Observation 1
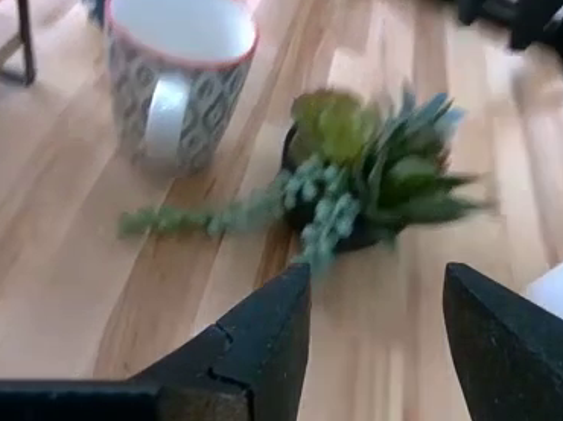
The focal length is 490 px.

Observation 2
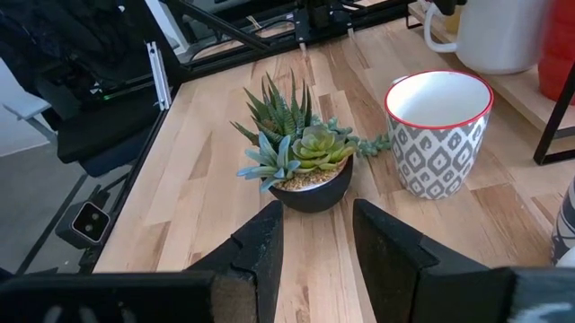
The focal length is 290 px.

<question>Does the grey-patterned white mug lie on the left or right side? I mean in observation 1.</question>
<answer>left</answer>
